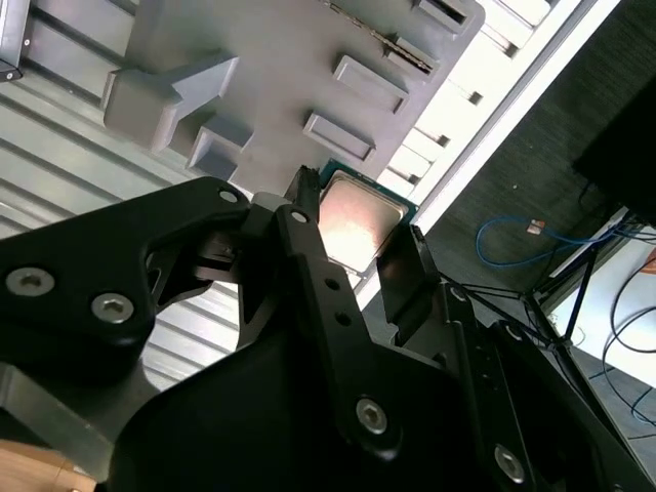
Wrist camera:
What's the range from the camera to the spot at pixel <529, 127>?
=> Roughly 1138 mm from the viewpoint.
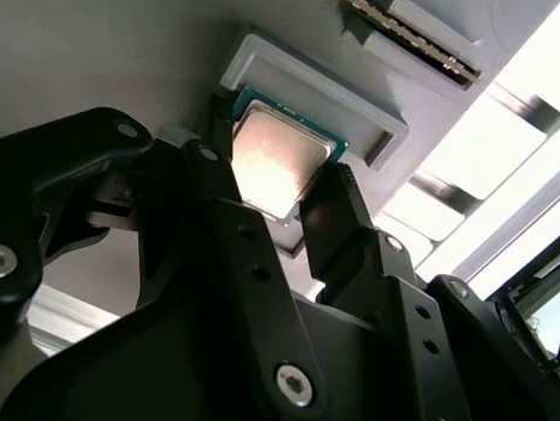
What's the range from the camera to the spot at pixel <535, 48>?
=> Roughly 152 mm from the viewpoint.
